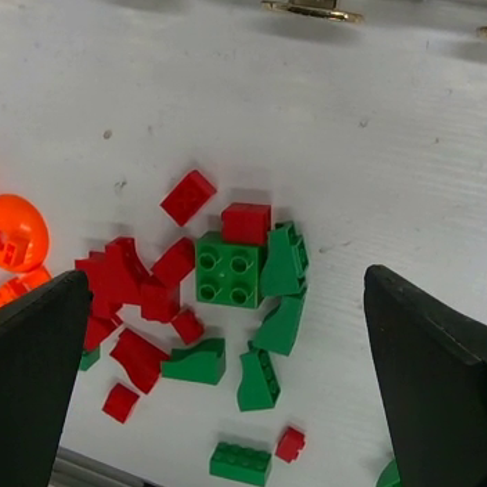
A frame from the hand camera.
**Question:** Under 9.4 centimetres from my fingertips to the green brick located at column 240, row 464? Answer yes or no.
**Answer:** no

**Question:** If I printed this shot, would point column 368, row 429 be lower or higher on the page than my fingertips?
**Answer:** lower

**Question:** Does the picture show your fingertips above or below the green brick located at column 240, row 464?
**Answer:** above

